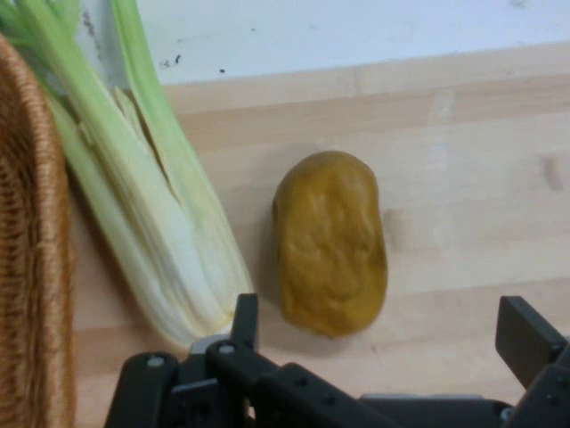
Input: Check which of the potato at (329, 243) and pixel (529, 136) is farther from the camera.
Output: pixel (529, 136)
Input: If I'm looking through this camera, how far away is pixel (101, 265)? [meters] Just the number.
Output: 0.300
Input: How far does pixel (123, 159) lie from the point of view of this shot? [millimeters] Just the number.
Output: 277
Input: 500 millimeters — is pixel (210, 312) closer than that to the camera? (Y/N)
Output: Y
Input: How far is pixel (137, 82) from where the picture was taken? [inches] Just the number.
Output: 12.0
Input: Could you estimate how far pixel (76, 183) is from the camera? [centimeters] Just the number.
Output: 31.1
